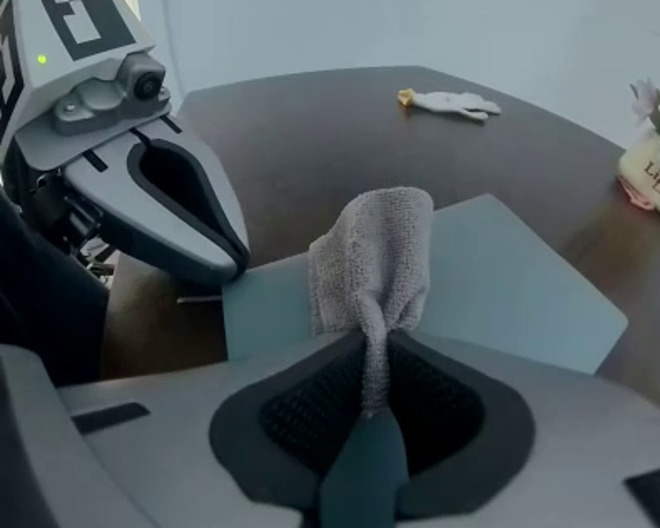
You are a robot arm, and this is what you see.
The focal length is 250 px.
Input: What distance is the grey cloth near 376,249 from the camera at?
Output: About 12.3 cm from the camera.
Input: What's the depth of the spot at 467,42 in this frame?
Output: Estimated at 50.7 cm.
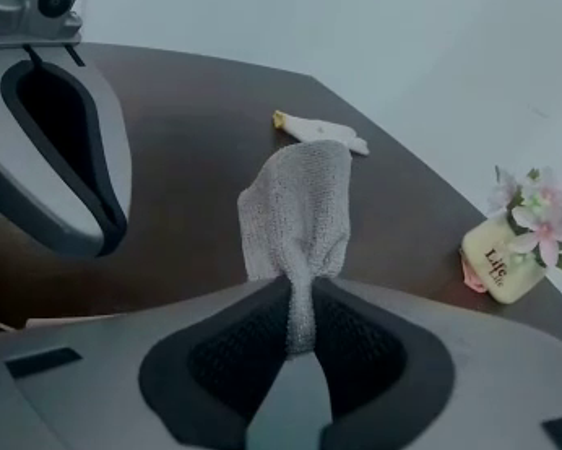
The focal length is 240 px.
Input: What distance is the spot at 410,108 from the camera at?
Output: About 56.6 cm from the camera.
Input: What's the depth of the cloth near 296,200 in this frame?
Output: Estimated at 12.6 cm.
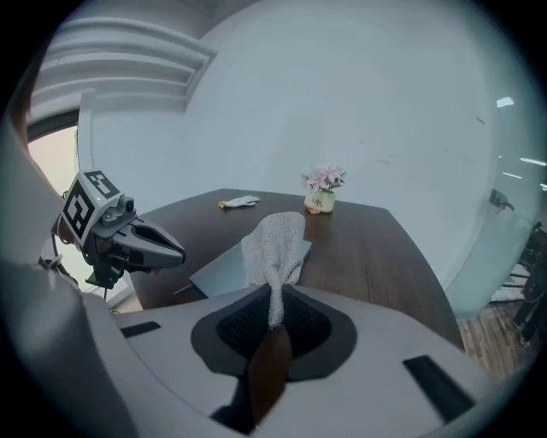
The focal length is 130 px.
Input: What distance is the cloth near 276,243 from the camera at?
Output: About 12.3 cm from the camera.
Input: What's the depth of the spot at 385,286 in this frame?
Output: Estimated at 18.1 cm.
